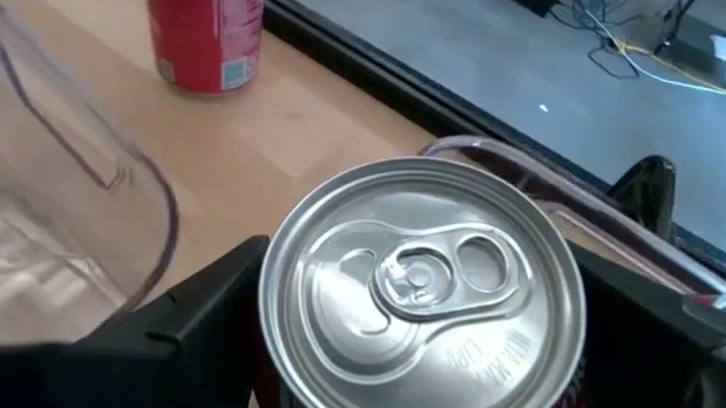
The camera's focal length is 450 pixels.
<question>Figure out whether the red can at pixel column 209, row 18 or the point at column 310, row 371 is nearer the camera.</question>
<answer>The point at column 310, row 371</answer>
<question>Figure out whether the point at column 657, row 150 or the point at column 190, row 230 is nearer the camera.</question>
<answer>The point at column 190, row 230</answer>
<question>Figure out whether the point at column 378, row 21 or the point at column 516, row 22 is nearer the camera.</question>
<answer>The point at column 378, row 21</answer>
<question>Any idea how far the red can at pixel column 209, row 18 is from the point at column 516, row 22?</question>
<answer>2.36 metres</answer>
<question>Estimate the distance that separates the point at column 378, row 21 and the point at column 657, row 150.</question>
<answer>1.32 metres</answer>
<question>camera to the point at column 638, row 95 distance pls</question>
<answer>2.09 metres</answer>
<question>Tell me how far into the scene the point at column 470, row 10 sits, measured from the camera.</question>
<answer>2.23 metres</answer>
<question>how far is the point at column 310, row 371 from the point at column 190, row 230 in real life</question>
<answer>0.18 metres</answer>
